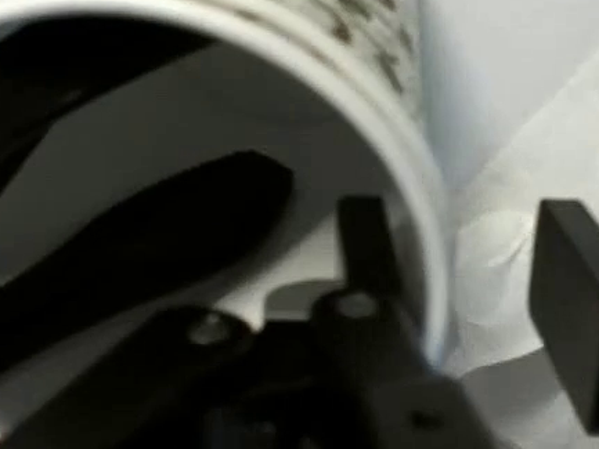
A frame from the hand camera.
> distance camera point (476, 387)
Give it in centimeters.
Roughly 29.9 cm.
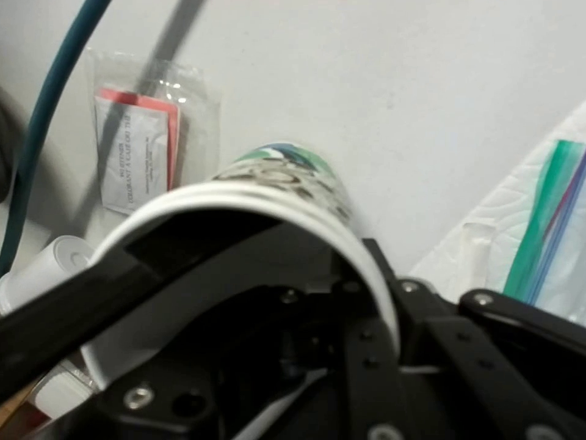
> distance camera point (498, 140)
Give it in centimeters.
Roughly 21.0 cm.
